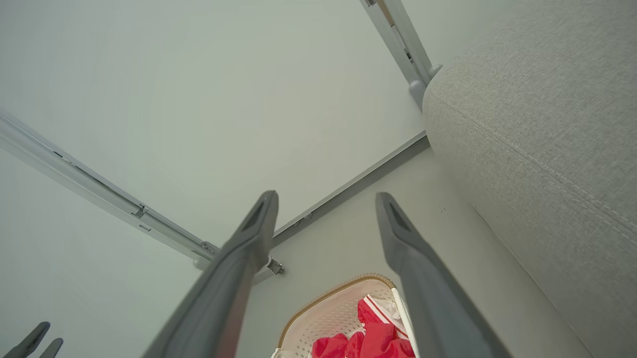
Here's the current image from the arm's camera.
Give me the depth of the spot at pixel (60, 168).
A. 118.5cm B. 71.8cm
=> B.
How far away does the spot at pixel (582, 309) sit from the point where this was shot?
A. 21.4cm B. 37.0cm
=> A.
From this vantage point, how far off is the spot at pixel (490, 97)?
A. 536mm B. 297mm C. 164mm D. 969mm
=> B.
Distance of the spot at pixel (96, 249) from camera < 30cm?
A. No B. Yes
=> A.
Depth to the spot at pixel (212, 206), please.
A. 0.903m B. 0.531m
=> A.
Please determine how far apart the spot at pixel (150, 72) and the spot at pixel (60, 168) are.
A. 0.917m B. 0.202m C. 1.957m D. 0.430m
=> D.
